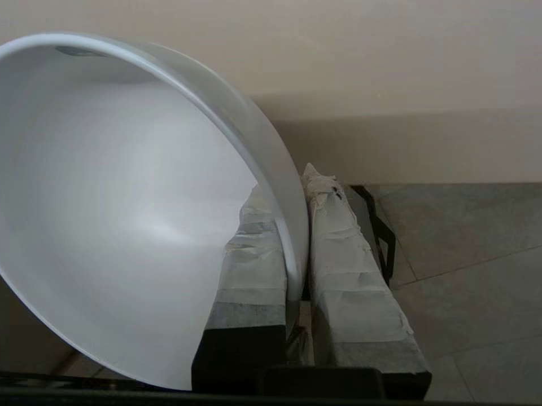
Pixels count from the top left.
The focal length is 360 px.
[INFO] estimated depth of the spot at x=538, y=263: 110.3 centimeters
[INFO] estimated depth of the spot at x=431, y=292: 122.8 centimeters
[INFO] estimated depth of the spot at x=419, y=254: 118.4 centimeters
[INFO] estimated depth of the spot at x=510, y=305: 117.8 centimeters
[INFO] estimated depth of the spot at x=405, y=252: 119.6 centimeters
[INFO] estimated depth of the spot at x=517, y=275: 113.4 centimeters
